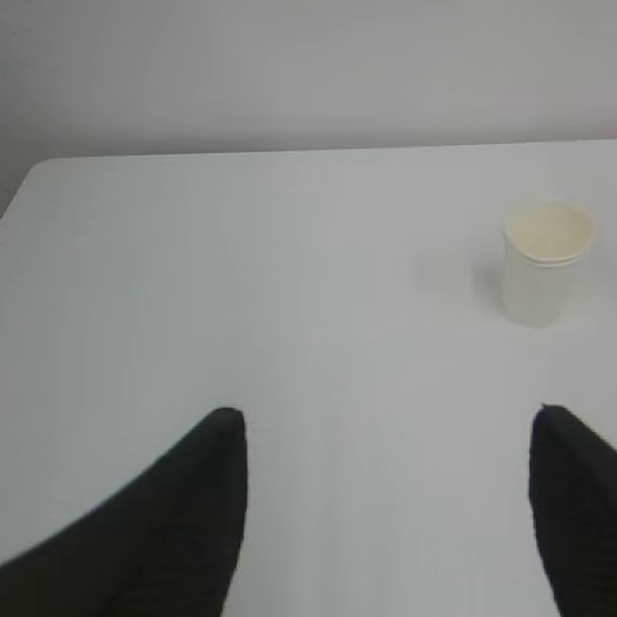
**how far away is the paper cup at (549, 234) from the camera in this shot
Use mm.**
It's 518mm away.

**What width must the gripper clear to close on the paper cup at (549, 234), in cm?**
Approximately 5.5cm.

